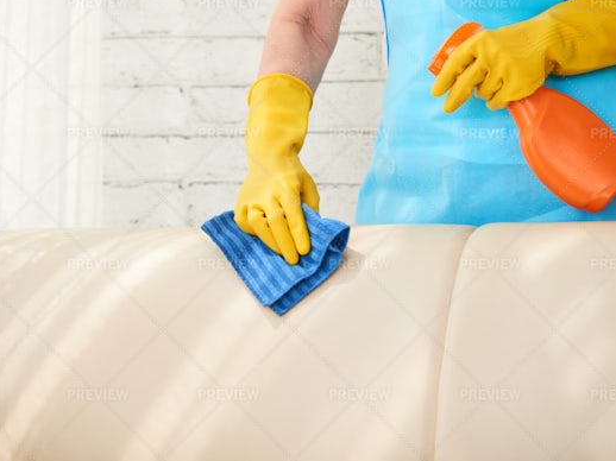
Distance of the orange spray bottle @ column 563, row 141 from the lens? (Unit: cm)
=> 162.6 centimeters
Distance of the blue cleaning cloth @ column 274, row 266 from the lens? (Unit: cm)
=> 166.0 centimeters
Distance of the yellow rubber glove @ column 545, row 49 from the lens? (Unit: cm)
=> 166.4 centimeters
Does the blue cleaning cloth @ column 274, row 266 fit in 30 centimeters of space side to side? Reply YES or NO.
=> YES
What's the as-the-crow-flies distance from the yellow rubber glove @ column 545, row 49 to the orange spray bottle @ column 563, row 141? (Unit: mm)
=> 116 millimeters
